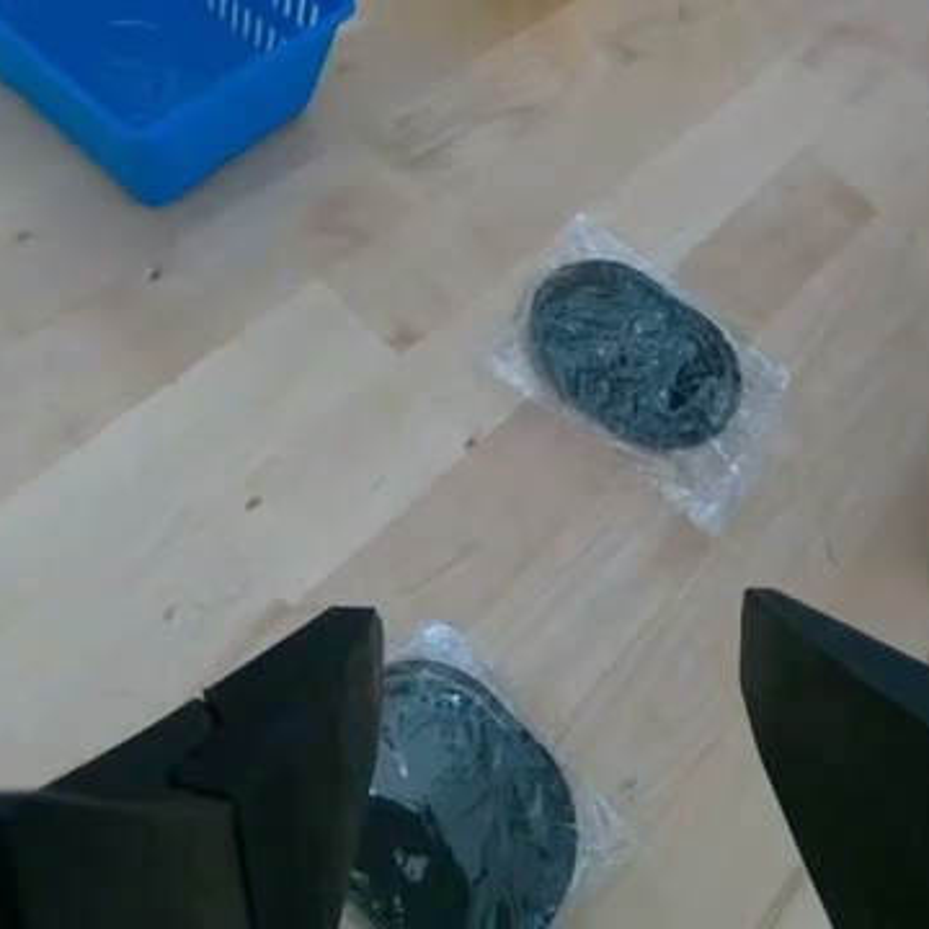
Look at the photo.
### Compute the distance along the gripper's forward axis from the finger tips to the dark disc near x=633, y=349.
Looks like 25.5 cm.

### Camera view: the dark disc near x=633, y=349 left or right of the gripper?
Right, judging by the image.

